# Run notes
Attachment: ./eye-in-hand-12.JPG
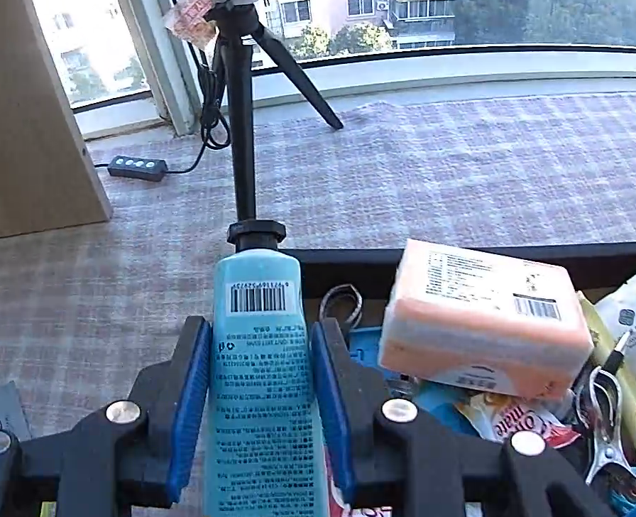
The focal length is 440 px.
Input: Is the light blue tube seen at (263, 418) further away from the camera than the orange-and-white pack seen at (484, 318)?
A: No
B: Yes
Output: A
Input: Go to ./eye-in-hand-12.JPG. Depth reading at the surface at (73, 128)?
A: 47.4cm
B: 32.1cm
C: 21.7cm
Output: B
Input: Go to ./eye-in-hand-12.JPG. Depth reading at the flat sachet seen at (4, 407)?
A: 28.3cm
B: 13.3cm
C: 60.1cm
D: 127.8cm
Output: A
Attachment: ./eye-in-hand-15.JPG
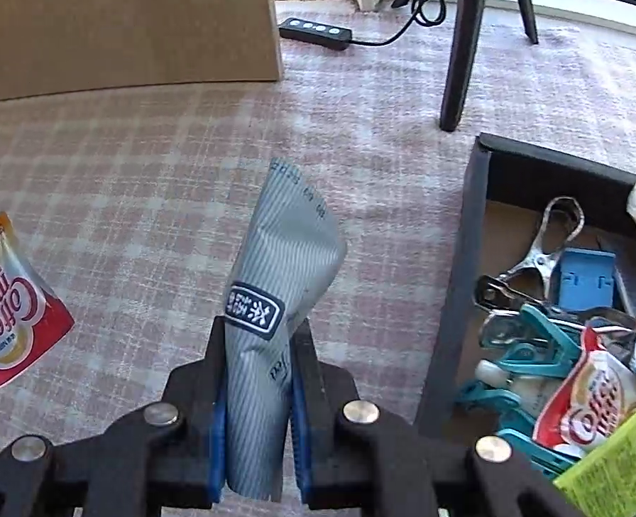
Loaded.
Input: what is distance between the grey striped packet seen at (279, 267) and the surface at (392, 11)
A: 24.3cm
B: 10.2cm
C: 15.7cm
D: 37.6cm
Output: D
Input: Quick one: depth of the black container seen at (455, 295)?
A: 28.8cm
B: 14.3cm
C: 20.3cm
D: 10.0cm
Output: C
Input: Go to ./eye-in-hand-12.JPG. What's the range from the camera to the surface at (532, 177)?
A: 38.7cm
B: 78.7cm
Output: A
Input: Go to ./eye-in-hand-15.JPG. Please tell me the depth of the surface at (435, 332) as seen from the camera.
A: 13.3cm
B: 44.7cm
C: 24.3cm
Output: C
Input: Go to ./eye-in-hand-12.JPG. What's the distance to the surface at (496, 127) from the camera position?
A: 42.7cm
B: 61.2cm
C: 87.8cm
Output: A
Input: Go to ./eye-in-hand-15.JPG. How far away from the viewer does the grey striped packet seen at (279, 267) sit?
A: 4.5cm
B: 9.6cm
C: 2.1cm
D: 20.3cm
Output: B
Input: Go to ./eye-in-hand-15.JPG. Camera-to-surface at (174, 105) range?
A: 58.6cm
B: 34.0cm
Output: B
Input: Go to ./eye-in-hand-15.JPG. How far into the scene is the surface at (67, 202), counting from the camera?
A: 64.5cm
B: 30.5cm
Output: B
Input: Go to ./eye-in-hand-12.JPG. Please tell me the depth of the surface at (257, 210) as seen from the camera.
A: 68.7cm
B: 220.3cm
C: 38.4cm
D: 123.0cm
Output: C
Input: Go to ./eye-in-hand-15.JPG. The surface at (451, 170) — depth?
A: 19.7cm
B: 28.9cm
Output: B
